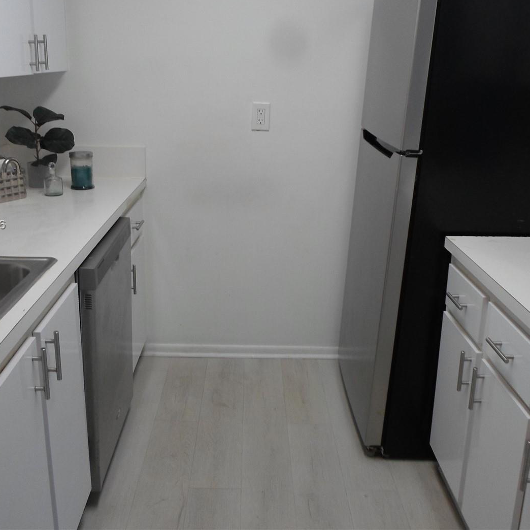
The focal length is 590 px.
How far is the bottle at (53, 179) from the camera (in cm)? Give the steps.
Edge pixels: (52, 162), (54, 196)
Actual span ≈ 13.7 cm
Span in pixels = √((54 - 52)² + (196 - 162)²) = 34 px
Depth = focal length × actual span / span in pixels = 590 × 13.7 / 34 = 237.7 cm
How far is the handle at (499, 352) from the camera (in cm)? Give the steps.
Edge pixels: (488, 337), (510, 362)
Actual span ≈ 8.2 cm
Span in pixels = √((510 - 488)² + (362 - 337)²) = 33 px
Depth = focal length × actual span / span in pixels = 590 × 8.2 / 33 = 146.6 cm
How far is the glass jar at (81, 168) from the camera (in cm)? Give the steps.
Edge pixels: (80, 150), (82, 190)
Actual span ≈ 16.7 cm
Span in pixels = √((82 - 80)² + (190 - 150)²) = 40 px
Depth = focal length × actual span / span in pixels = 590 × 16.7 / 40 = 246.3 cm
